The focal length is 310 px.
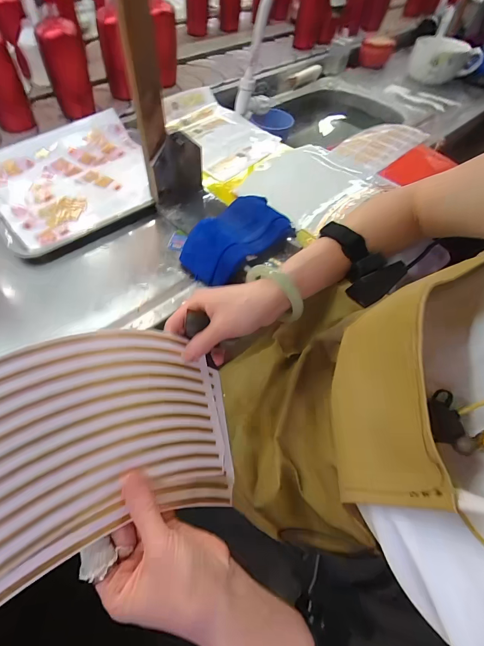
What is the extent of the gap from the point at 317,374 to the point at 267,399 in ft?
0.331

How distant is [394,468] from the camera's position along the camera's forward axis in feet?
0.666

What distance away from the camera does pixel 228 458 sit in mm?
370

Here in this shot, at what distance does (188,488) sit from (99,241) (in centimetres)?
37.9

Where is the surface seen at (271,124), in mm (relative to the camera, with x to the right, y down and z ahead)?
(73, -496, 734)

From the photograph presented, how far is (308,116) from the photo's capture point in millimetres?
868

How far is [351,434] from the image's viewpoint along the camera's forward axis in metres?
0.242

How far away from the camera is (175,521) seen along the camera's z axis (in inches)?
12.15

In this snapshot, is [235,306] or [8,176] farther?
[8,176]

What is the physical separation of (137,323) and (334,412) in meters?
0.263

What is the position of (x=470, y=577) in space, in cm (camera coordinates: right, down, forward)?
(11.0, 12.2, 17.8)

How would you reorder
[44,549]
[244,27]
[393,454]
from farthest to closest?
[244,27] > [44,549] > [393,454]

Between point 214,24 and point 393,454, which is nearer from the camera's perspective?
point 393,454

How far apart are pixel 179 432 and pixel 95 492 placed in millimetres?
88

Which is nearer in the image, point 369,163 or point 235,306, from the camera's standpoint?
point 235,306

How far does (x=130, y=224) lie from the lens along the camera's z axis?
50.1 cm

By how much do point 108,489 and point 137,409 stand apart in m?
0.064

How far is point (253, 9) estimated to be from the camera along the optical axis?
46.28 inches

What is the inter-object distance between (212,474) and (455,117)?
1063 mm

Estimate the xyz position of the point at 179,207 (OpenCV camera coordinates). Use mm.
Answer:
(-112, -204, 524)

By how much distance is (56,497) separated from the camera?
239 mm

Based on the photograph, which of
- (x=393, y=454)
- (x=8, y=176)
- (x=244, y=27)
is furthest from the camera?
(x=244, y=27)

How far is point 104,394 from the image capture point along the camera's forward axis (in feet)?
0.890
